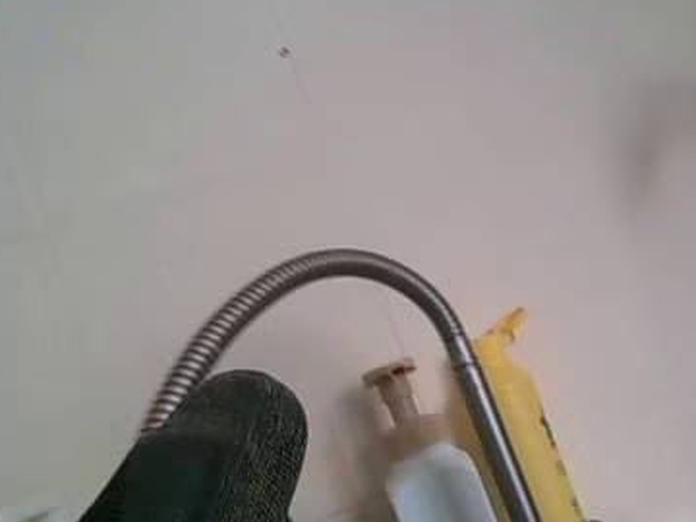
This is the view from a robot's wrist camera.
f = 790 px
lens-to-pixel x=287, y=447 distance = 10 cm.
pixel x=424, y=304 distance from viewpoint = 42 cm.
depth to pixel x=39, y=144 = 55 cm.
